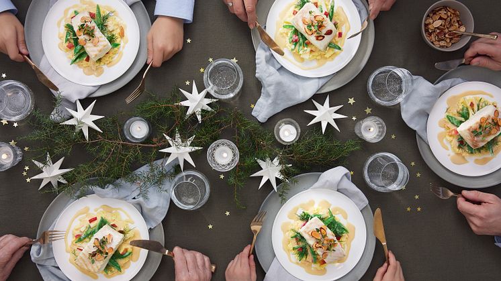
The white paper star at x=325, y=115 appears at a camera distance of 0.956 m.
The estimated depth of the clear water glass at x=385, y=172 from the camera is 0.987 m.
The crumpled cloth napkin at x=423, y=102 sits 0.945 m from the camera.
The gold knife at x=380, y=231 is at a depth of 0.948 m.
